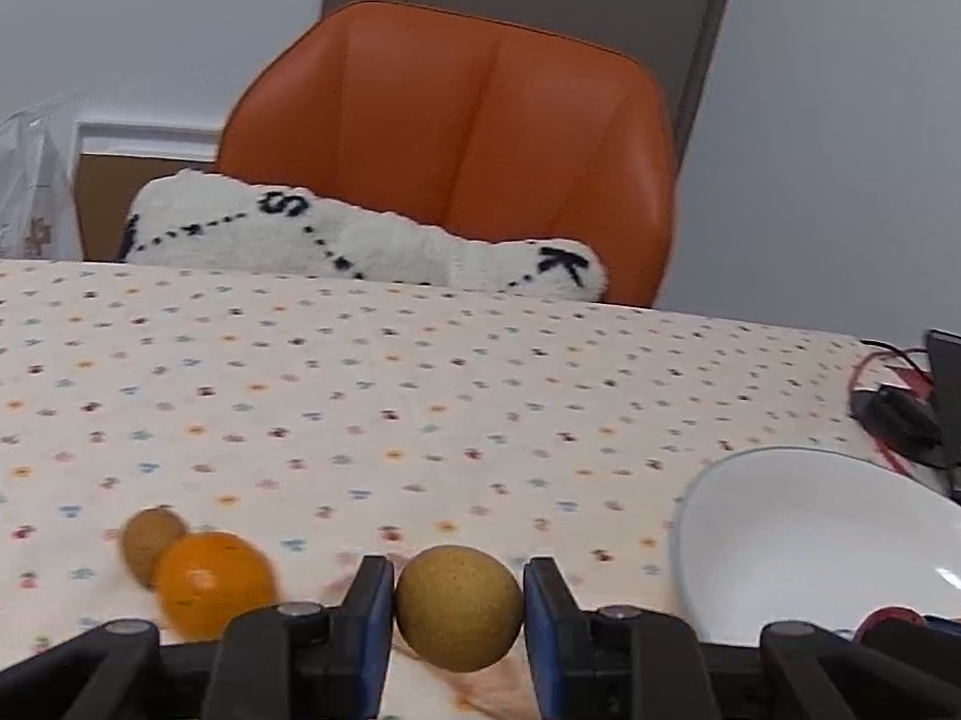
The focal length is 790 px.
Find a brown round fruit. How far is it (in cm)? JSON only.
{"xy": [458, 606], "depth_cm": 14.5}
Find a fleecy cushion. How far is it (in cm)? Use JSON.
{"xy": [366, 245], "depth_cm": 73.3}
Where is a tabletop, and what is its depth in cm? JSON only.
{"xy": [155, 403], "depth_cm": 34.3}
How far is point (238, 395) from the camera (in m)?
0.364
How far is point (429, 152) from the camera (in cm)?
81.6
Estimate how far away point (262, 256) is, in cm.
70.8
